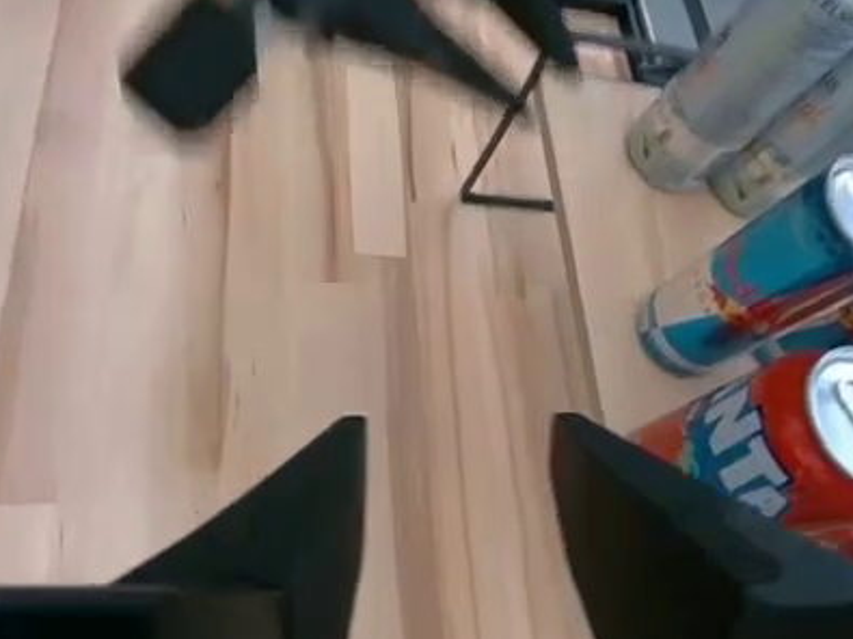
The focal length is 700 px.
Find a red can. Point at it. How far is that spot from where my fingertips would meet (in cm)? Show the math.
Where the fingertips would meet: at (467, 439), depth ≈ 10.9 cm
Red can: at (810, 441), depth ≈ 24.1 cm
Ahead = object depth - fingertip depth = 24.1 - 10.9 = 13.2 cm
Right of the fingertips ≈ 13.2 cm
Down from the fingertips ≈ 2.4 cm
Distance = √(ahead² + right² + down²) = √(13.2² + 13.2² + 2.4²) = 18.8 cm
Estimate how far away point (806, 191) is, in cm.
28.7
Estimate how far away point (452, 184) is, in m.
0.582
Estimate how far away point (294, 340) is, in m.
0.489
